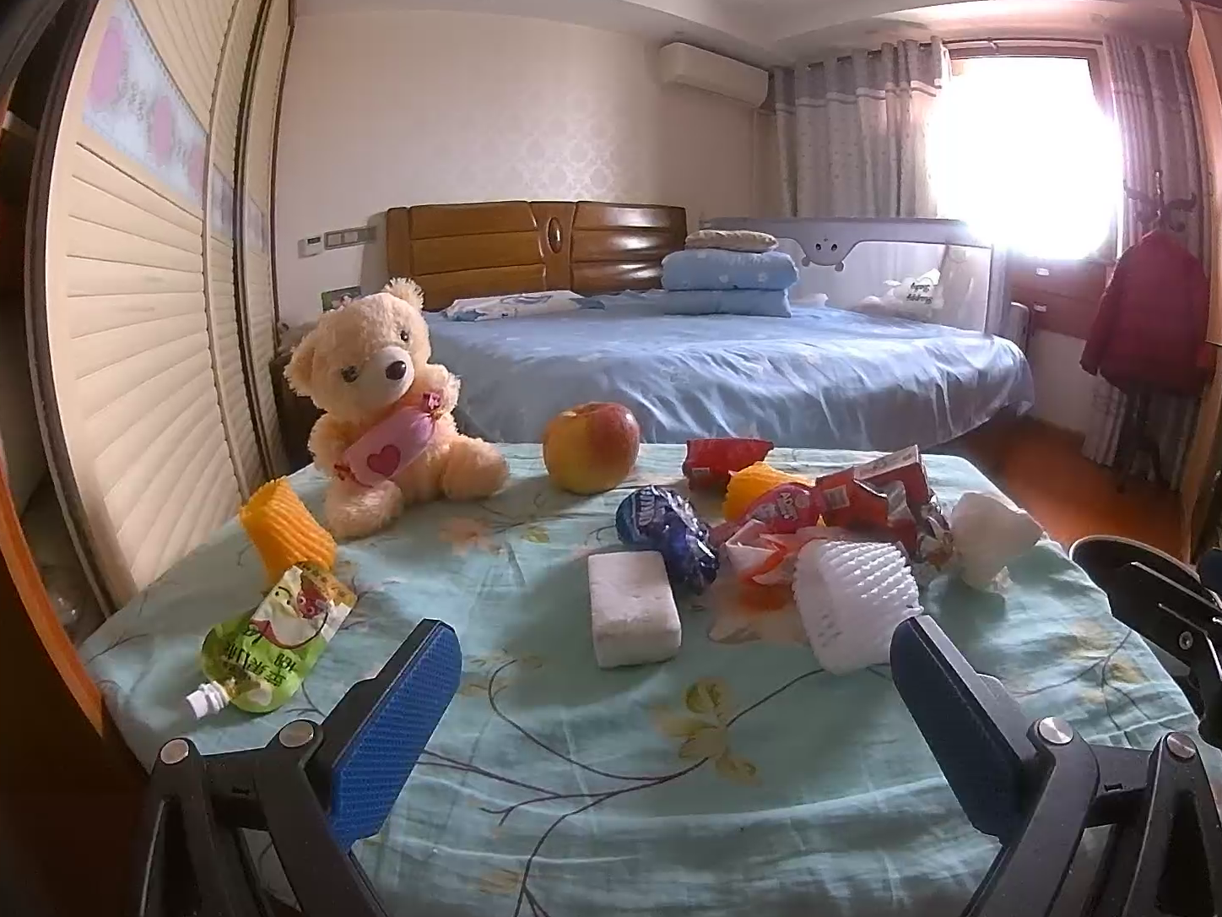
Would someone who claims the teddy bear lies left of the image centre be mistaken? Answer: no
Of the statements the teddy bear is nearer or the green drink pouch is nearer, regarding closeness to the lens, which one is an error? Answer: the teddy bear is nearer
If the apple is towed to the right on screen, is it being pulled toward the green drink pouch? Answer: no
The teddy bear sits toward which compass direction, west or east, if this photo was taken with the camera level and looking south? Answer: east
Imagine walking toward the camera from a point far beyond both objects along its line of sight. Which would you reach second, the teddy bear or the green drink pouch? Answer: the green drink pouch
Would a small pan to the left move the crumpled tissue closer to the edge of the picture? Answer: yes
